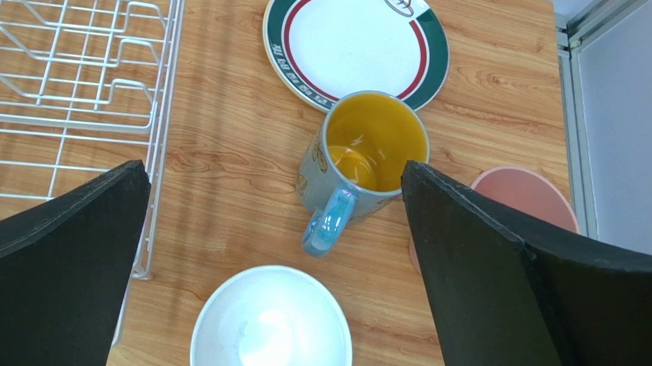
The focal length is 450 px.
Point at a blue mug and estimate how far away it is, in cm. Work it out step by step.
Position in the image: (371, 136)
Opposite edges: (308, 224), (404, 103)
Size in pixels = √((404 - 308)² + (224 - 103)²) = 154 px
Real size ≈ 13.5 cm
Depth = focal length × real size / size in pixels = 450 × 13.5 / 154 = 39.4 cm
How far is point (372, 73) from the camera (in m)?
0.481
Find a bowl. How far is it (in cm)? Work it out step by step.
Position in the image: (272, 325)
Opposite edges: (197, 319), (345, 319)
Size in pixels = 345 - 197 = 148 px
Real size ≈ 11.0 cm
Depth = focal length × real size / size in pixels = 450 × 11.0 / 148 = 33.4 cm
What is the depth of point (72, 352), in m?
0.096
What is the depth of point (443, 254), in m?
0.115
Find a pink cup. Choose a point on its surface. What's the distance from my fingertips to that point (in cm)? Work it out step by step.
Where the fingertips would meet: pixel (275, 173), depth ≈ 14.9 cm
Pink cup: pixel (513, 185), depth ≈ 34.4 cm
Ahead = object depth - fingertip depth = 34.4 - 14.9 = 19.5 cm
Right of the fingertips ≈ 18.3 cm
Down from the fingertips ≈ 3.2 cm
Distance = √(ahead² + right² + down²) = √(19.5² + 18.3² + 3.2²) = 26.9 cm
